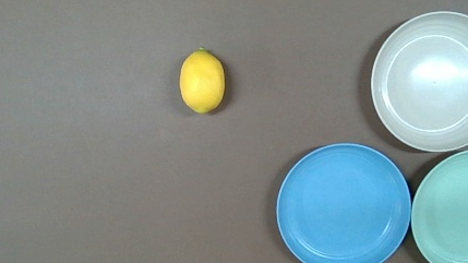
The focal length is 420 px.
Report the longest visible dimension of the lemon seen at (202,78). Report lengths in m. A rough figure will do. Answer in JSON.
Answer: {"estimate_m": 0.09}
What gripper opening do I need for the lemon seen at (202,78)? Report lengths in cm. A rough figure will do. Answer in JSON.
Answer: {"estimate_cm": 6}
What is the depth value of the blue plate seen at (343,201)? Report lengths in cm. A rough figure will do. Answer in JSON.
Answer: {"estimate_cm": 64}
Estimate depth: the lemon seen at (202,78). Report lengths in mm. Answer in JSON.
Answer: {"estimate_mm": 577}
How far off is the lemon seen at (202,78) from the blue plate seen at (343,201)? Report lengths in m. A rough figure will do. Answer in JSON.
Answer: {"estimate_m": 0.28}
